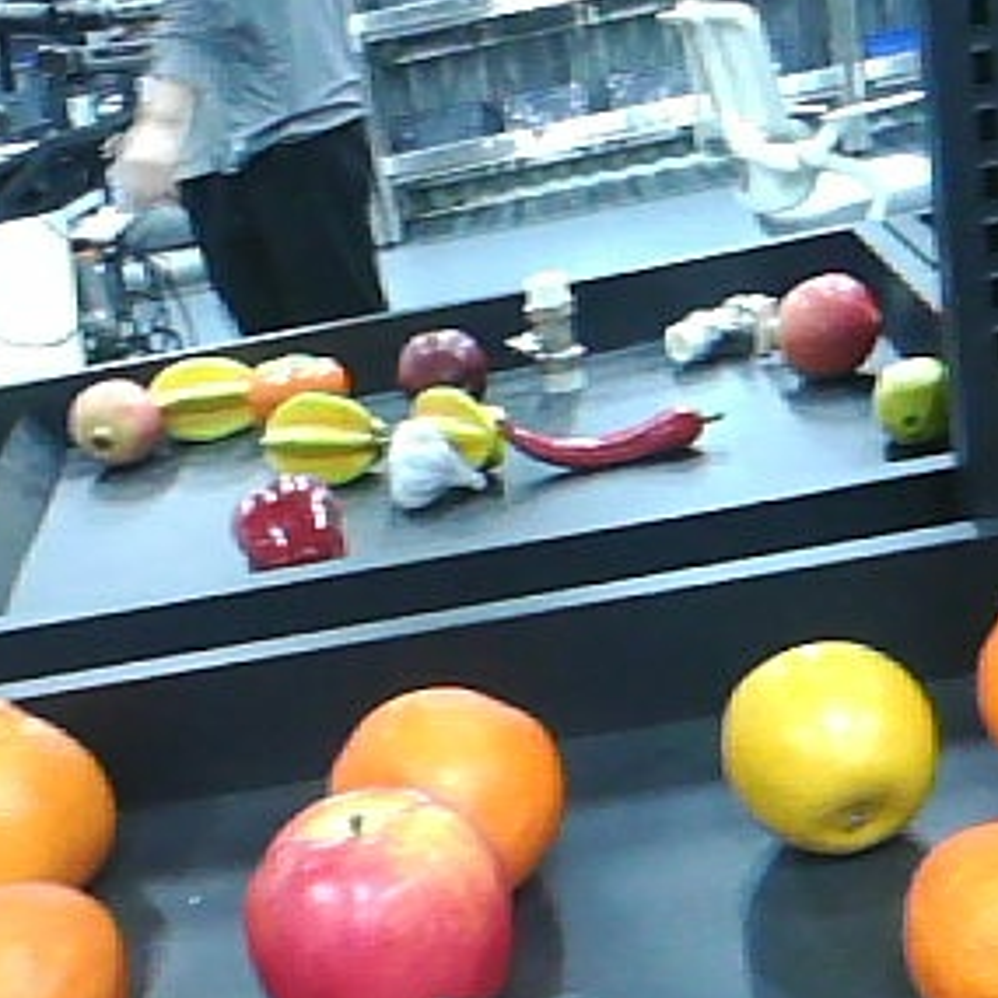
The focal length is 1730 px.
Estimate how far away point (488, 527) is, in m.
1.179
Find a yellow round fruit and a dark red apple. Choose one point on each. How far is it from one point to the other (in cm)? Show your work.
Yellow round fruit: at (831, 744), depth ≈ 66.0 cm
Dark red apple: at (379, 908), depth ≈ 58.3 cm
Offset across the image ≈ 17.5 cm
Depth offset = 66.0 − 58.3 = 7.7 cm
Total distance = √(offset across the image² + depth offset²) = √(17.5² + 7.7²) = 19.1 cm
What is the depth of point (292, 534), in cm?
110.0
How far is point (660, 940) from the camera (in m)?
0.665
